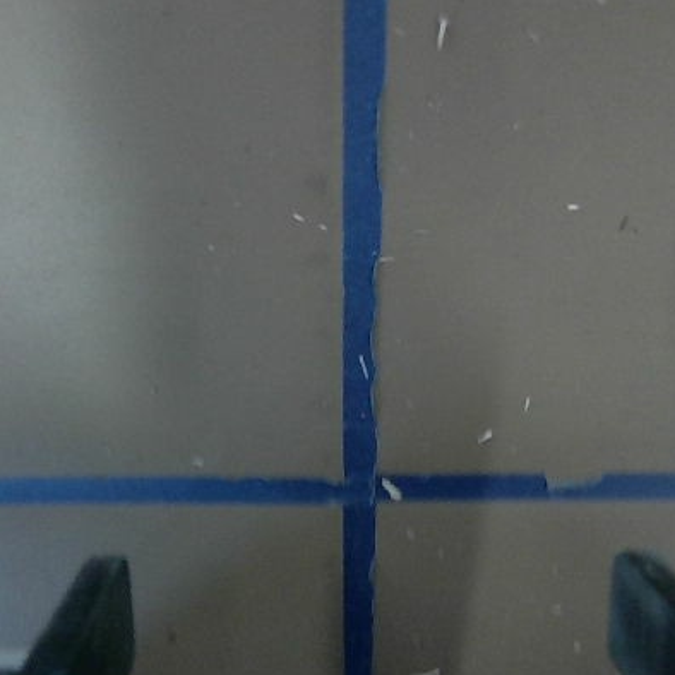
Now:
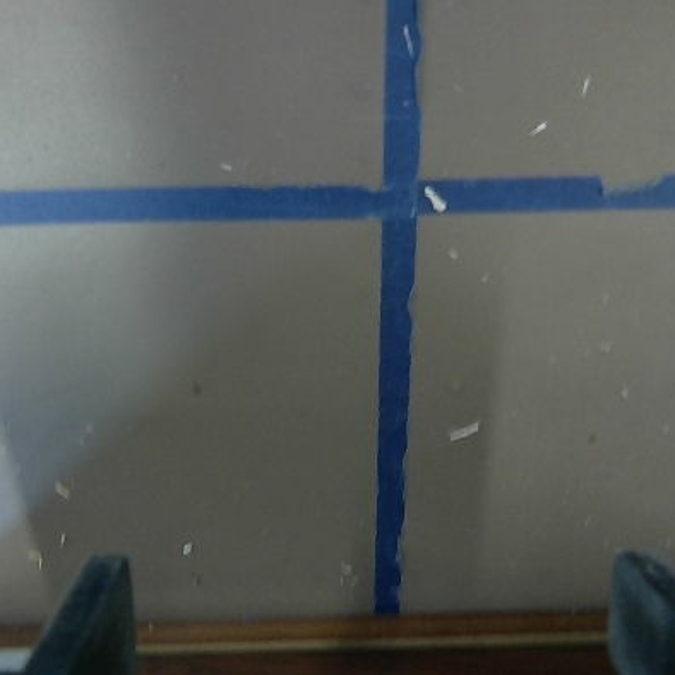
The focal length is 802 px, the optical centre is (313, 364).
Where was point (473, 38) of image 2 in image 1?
[423, 365]
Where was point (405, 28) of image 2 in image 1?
[360, 357]
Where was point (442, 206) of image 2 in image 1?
[399, 496]
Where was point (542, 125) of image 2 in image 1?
[488, 434]
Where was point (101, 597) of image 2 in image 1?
on the gripper
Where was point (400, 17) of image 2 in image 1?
[356, 346]
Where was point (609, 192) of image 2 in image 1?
[553, 487]
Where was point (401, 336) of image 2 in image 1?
[364, 599]
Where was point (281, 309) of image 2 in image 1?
[251, 575]
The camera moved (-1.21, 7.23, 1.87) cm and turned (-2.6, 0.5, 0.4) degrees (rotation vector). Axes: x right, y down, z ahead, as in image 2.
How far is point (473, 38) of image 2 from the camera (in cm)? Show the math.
Same point in image 1: (423, 365)
Lens distortion: small
Corrected for the turn = (423, 365) rotated by (2.6, -0.5, -0.4) degrees = (416, 328)
Disparity in y = 328 - 38 = 290 px
Pixels from centre = 328 - 364 = -36 px
Depth = (focal length * move down - pixels from centre * move ahead) / disparity = (802 * 7.23 - (-36) * 1.87) / 290 = (5798.46 - (-67.32)) / 290 = 5865.78 / 290 = 20.2 cm
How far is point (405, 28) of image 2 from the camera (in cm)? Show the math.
Same point in image 1: (360, 357)
Lens distortion: small
Corrected for the turn = (360, 357) rotated by (2.6, -0.5, -0.4) degrees = (353, 320)
Disparity in y = 320 - 28 = 292 px
Pixels from centre = 320 - 364 = -44 px
Depth = (focal length * move down - pixels from centre * move ahead) / disparity = (802 * 7.23 - (-44) * 1.87) / 292 = (5798.46 - (-82.28)) / 292 = 5880.74 / 292 = 20.1 cm
